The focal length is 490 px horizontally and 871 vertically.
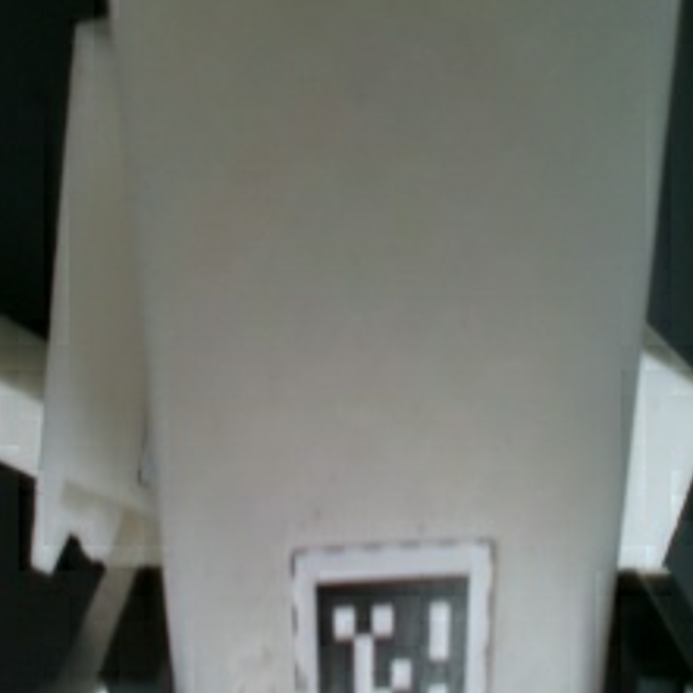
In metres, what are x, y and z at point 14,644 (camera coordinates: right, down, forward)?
(-0.171, 0.086, 0.256)

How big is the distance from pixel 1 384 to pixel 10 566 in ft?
0.227

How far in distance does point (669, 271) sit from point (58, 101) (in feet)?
0.904

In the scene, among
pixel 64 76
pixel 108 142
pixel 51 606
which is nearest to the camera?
pixel 108 142

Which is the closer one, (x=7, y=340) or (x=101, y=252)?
(x=101, y=252)

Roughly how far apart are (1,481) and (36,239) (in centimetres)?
7.0

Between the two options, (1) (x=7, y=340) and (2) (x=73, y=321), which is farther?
(1) (x=7, y=340)

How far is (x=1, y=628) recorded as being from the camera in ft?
0.830

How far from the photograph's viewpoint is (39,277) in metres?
0.222

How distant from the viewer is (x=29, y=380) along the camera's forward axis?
0.694ft

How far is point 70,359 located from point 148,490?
0.076 feet

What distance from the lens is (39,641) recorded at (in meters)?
0.256

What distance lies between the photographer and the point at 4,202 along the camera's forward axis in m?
0.215

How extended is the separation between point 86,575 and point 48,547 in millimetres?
152

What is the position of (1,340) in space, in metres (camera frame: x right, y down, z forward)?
(-0.152, -0.002, 0.219)

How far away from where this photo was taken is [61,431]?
0.364 ft

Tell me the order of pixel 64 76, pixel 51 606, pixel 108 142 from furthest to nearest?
pixel 51 606
pixel 64 76
pixel 108 142

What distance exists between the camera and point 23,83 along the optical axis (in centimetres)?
20.7

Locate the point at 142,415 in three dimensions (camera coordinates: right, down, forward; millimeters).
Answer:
(-45, 9, 111)

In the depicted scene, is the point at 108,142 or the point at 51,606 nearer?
the point at 108,142

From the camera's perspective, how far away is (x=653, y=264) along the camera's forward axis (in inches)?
9.08

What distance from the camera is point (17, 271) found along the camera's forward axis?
8.71 inches
